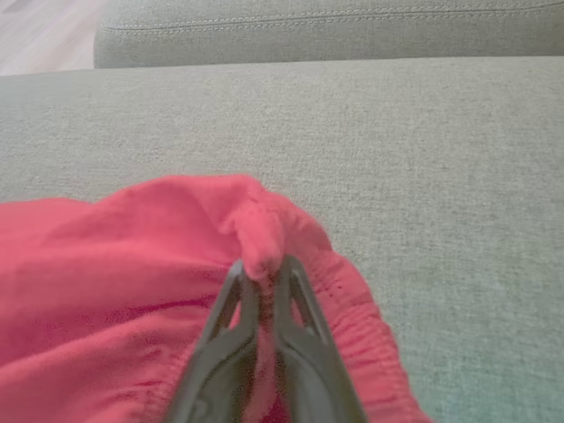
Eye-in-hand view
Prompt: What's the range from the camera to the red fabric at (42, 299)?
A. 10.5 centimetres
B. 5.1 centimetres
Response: A

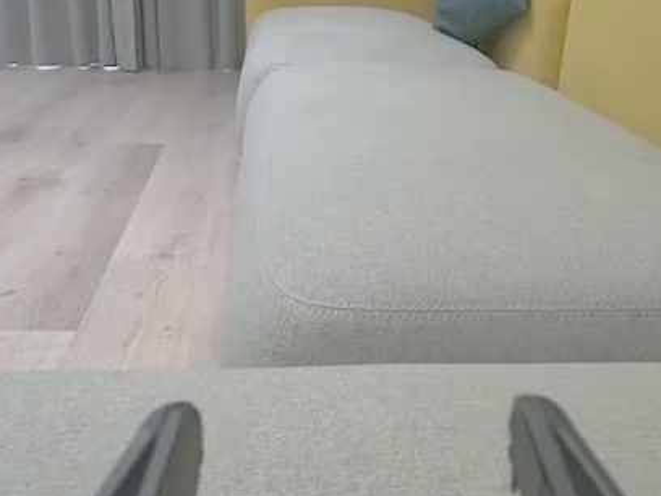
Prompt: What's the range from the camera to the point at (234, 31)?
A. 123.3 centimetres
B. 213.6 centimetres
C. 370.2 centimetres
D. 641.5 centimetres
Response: C

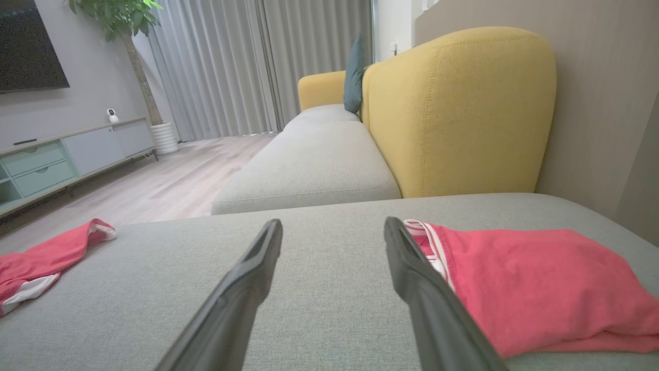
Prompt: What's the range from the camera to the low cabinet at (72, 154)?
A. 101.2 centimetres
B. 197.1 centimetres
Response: B

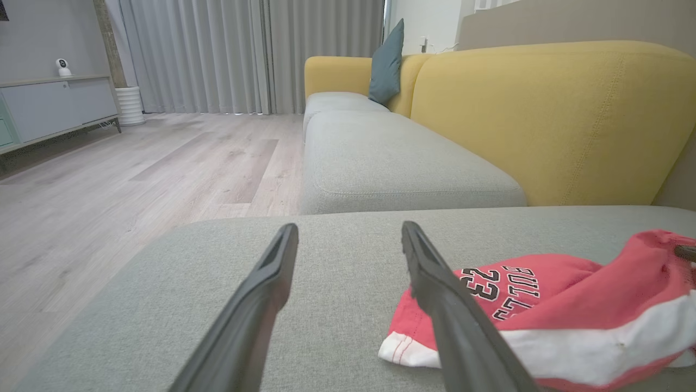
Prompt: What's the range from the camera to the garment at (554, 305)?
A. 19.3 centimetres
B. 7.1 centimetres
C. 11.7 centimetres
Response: A

